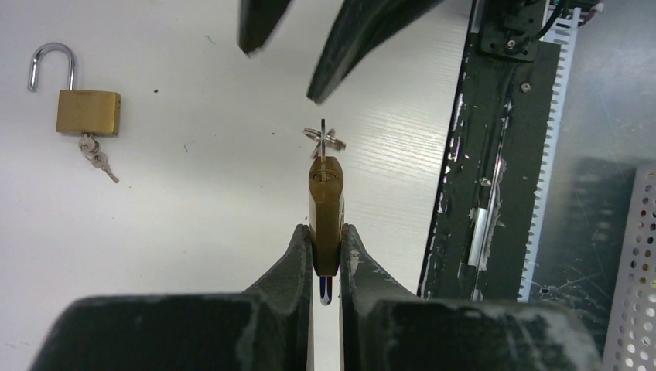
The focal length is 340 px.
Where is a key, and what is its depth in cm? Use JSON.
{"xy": [99, 160], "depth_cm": 39.9}
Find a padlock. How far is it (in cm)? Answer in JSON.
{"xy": [90, 107], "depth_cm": 38.6}
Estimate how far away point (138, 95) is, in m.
0.403
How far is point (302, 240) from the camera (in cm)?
11.7
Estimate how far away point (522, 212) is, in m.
0.398
